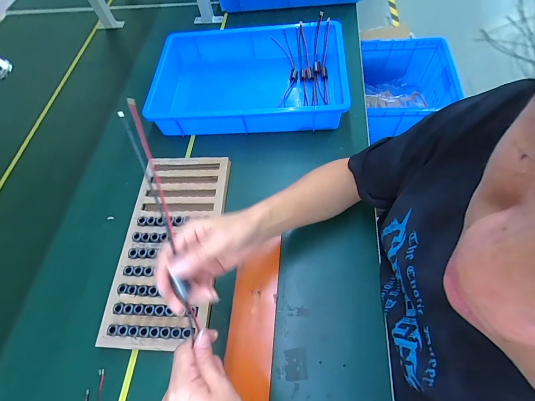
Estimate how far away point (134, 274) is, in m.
0.511
